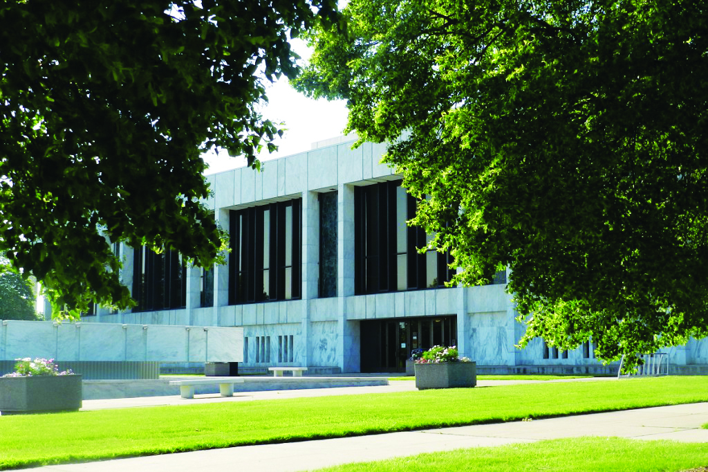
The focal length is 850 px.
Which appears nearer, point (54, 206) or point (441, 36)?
point (54, 206)

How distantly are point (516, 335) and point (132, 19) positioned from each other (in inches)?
1543

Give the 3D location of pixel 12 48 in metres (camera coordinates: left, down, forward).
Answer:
(2.17, -1.19, 5.42)

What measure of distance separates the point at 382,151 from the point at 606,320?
118ft

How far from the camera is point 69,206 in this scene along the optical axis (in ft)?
19.4

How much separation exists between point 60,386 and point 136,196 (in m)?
13.5

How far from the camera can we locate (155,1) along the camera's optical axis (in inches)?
215

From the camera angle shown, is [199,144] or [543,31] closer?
[199,144]

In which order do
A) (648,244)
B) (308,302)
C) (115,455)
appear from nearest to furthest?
(648,244)
(115,455)
(308,302)

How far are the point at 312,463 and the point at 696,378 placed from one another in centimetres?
2379

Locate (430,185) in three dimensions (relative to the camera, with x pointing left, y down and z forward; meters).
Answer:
(-0.93, -0.61, 10.39)

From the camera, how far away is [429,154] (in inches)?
406

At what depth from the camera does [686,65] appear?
27.6 ft

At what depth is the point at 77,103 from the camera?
639 cm

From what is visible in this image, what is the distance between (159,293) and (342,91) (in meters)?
53.2

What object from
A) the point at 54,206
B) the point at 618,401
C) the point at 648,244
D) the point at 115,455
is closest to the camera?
the point at 54,206

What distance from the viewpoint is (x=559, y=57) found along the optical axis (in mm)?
9086

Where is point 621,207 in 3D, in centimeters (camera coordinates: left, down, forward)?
(-288, -30, 915)

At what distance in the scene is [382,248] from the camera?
1913 inches

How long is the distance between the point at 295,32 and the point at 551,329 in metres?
6.23

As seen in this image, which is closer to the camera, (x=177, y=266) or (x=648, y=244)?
(x=648, y=244)

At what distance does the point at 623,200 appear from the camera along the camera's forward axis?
9.21 meters

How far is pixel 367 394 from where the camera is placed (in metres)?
22.9
